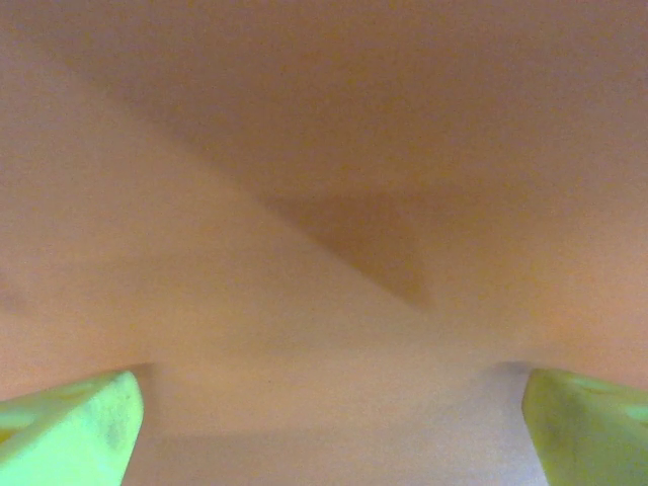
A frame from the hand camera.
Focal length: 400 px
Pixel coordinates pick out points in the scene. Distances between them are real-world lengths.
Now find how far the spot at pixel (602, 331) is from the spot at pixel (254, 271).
About 3.4 inches apart.
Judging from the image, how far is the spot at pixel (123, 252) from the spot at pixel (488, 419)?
Estimated: 4.1 inches.
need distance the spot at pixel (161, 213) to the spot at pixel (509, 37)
That's roughly 3.1 inches.
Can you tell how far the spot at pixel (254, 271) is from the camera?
I'd estimate 3.7 inches.
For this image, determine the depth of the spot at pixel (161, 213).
3.5 inches, roughly.
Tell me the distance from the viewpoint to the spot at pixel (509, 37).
I'd say 2.9 inches.
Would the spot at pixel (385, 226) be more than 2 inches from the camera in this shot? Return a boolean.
True
